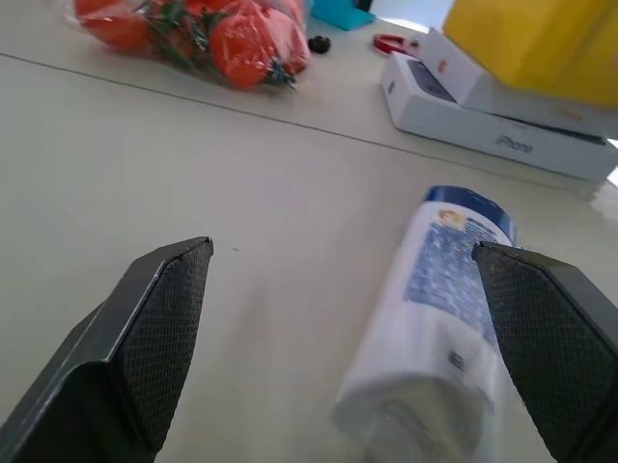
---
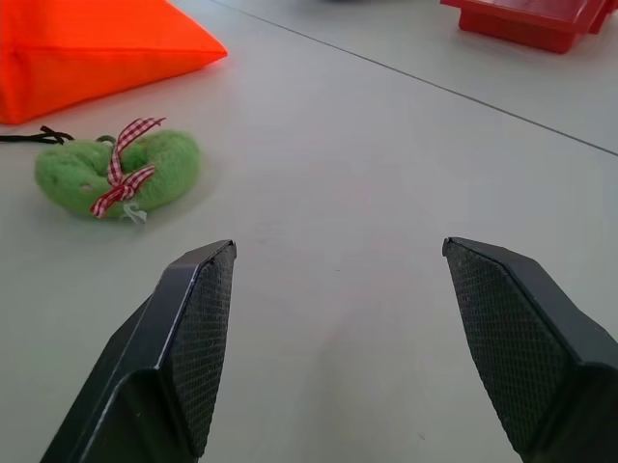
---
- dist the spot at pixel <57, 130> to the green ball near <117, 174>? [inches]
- 4.5 inches.
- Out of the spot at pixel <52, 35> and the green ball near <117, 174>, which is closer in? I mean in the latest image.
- The green ball near <117, 174>.
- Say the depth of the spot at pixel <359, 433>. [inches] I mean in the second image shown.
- 4.3 inches.
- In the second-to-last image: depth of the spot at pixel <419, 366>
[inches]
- 4.1 inches.
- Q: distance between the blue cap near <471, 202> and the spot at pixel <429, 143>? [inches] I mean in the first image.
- 5.0 inches.
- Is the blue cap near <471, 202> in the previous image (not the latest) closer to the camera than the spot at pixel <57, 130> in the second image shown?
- Yes.
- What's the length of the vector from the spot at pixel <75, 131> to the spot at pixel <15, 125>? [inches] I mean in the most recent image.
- 1.7 inches.
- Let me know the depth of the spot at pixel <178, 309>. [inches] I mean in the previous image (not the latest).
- 3.0 inches.
